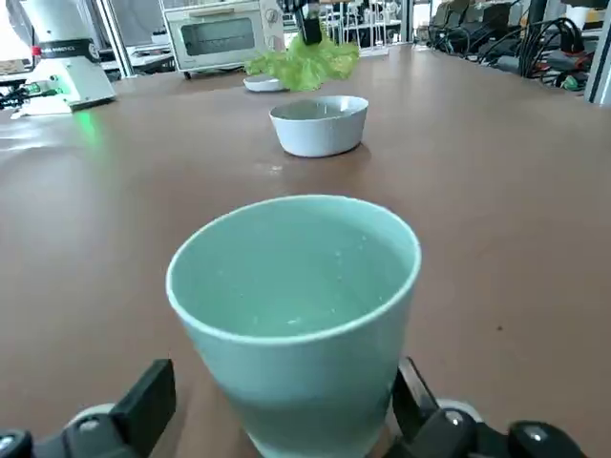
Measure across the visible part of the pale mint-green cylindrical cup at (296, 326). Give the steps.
Actual span ≈ 6.0 cm
Edge pixels: (185, 326), (405, 326)
Span in pixels = 405 - 185 = 220 px
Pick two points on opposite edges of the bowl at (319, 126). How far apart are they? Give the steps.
Actual span ≈ 10.1 cm
Edge pixels: (277, 134), (364, 119)
Span in pixels = √((364 - 277)² + (134 - 119)²) = 88 px
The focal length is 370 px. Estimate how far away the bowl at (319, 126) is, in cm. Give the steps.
Depth = focal length · actual span / span in pixels = 370 · 10.1 / 88 = 42.5 cm
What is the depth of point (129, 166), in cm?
47.3
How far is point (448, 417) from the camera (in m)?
0.10
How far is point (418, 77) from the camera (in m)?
0.80
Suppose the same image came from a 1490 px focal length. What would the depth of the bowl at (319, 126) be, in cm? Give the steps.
Depth = focal length · actual span / span in pixels = 1490 · 10.1 / 88 = 171.0 cm
